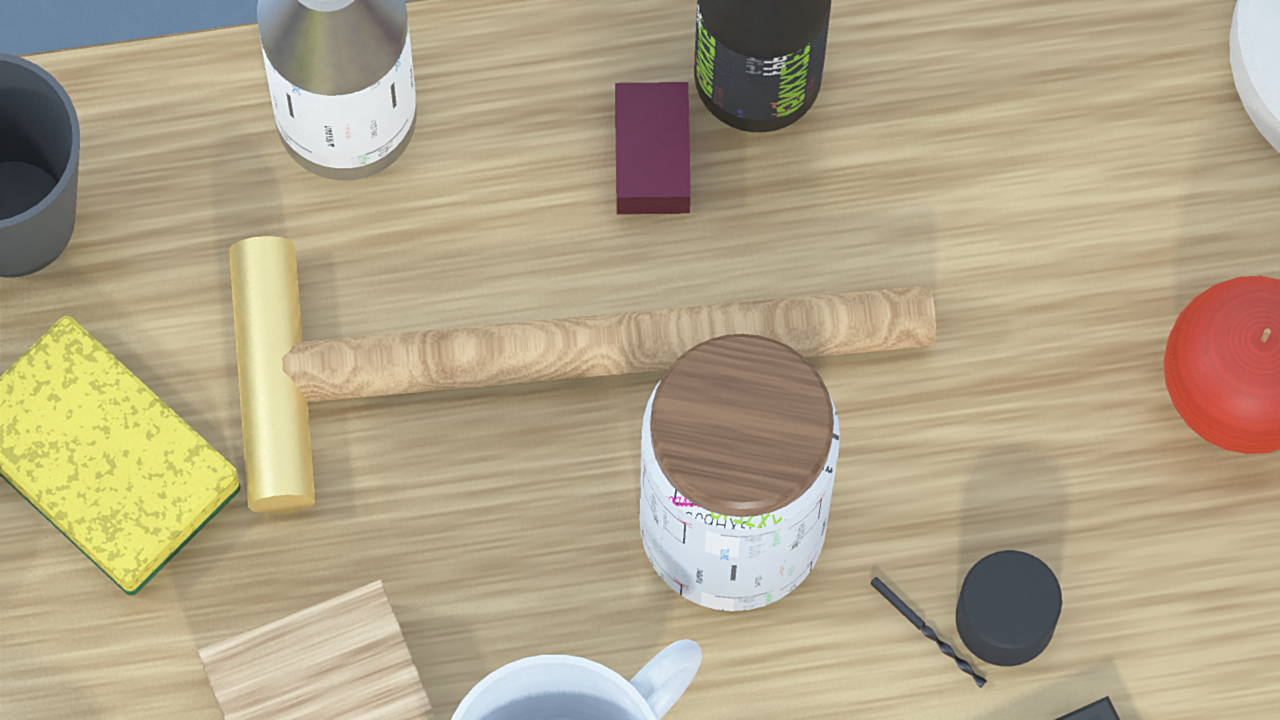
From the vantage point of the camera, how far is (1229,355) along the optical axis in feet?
6.302

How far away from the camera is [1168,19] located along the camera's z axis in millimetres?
2034

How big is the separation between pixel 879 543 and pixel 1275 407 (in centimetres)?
17.0

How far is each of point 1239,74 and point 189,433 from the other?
0.458 meters

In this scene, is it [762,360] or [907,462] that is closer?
[762,360]

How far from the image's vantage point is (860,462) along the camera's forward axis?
77.68 inches

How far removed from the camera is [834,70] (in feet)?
6.646

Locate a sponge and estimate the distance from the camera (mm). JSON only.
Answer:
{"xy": [106, 457], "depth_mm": 1946}

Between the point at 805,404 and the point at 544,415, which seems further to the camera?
the point at 544,415

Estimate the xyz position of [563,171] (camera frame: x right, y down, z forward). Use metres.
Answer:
(-0.032, -0.078, 2.011)

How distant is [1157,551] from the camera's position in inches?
77.26

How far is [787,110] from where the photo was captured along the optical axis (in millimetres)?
1999

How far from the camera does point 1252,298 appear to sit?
1930 millimetres

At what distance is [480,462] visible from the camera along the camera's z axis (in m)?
1.972

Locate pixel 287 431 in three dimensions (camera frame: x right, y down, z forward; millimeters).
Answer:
(-142, 29, 1949)

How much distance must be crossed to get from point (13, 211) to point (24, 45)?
69.6cm

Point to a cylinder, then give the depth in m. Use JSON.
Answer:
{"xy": [1008, 608], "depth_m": 1.922}
